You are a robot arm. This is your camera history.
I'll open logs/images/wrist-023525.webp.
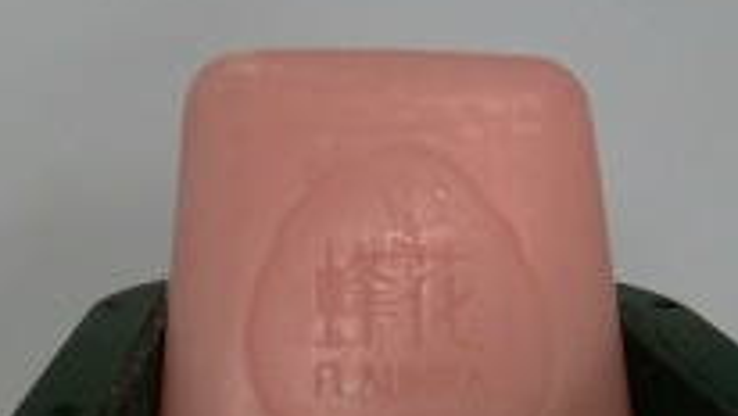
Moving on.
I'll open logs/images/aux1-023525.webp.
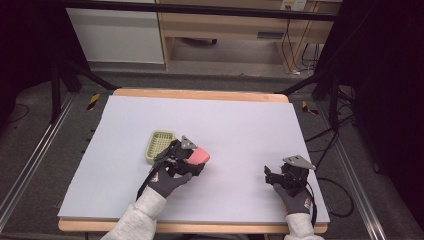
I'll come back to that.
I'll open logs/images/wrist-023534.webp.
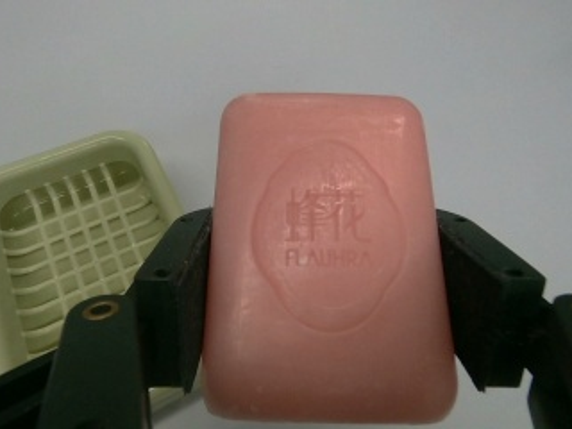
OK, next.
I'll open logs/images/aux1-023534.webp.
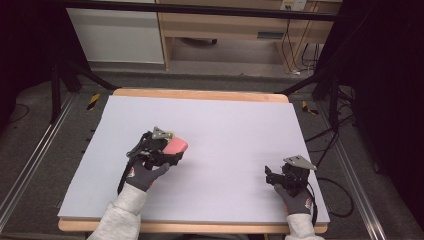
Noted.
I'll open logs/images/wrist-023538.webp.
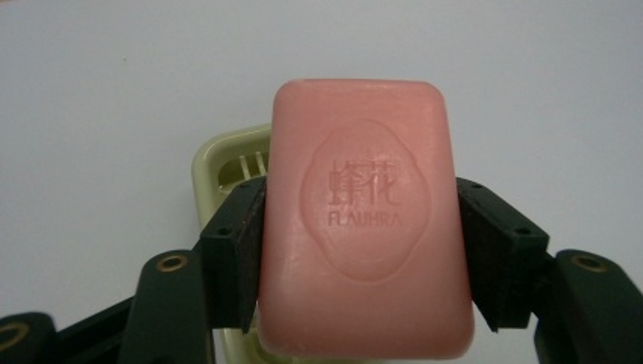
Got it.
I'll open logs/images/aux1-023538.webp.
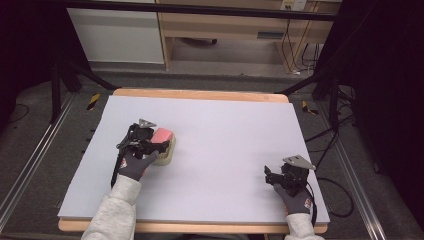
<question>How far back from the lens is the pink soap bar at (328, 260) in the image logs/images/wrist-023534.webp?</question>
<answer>3.2 inches</answer>
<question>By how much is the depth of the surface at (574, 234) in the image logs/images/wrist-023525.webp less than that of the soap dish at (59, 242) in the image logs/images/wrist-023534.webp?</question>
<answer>3.2 inches</answer>
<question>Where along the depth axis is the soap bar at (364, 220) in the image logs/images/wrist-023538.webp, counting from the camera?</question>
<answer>3.2 inches</answer>
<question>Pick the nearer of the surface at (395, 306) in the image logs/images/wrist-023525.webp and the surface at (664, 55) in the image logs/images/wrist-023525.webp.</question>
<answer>the surface at (395, 306) in the image logs/images/wrist-023525.webp</answer>
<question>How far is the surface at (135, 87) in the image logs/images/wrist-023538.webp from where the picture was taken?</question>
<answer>8.6 inches</answer>
